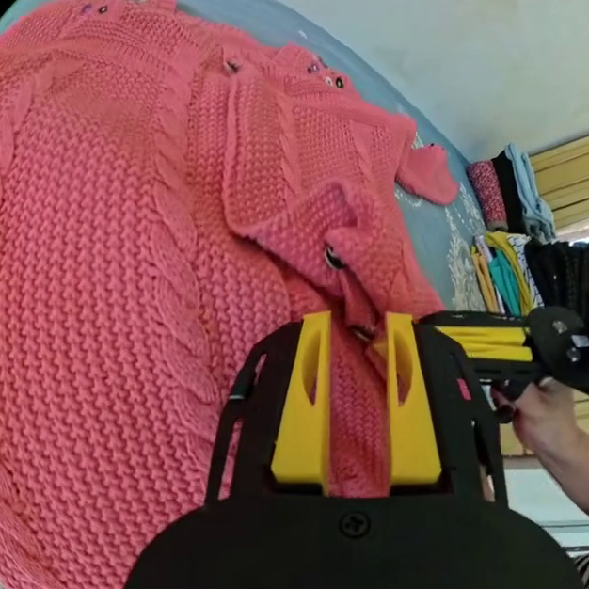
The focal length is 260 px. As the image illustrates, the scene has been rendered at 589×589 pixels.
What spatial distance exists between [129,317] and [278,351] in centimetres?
7.6

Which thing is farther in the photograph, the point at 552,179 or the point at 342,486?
the point at 552,179

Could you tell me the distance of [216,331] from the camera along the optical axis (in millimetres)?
138

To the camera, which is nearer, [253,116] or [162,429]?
[162,429]

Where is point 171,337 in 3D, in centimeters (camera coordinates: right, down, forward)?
(-6.1, 1.9, 12.3)

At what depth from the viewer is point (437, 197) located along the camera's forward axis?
46.5 centimetres

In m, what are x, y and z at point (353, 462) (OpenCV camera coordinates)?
(0.038, 0.120, 0.161)

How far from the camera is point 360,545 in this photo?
1.41 inches

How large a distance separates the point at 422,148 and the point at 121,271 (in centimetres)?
55.0

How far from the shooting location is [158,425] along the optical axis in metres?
0.108

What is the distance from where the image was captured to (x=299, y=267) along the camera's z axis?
164mm

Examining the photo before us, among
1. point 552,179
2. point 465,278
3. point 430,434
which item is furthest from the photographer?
point 552,179

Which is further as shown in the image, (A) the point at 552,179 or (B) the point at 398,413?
(A) the point at 552,179

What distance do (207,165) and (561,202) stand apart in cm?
161.2

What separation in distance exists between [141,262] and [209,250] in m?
0.035

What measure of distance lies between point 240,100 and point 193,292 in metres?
0.168

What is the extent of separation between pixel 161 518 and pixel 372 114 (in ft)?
1.454

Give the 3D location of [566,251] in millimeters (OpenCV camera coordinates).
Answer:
(922, -189, 585)

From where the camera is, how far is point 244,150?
178 mm

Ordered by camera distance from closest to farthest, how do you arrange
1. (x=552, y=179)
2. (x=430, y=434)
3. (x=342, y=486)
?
(x=430, y=434) < (x=342, y=486) < (x=552, y=179)

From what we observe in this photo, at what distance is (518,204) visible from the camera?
73.0 centimetres

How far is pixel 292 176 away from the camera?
0.209 metres

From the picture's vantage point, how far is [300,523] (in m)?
0.043
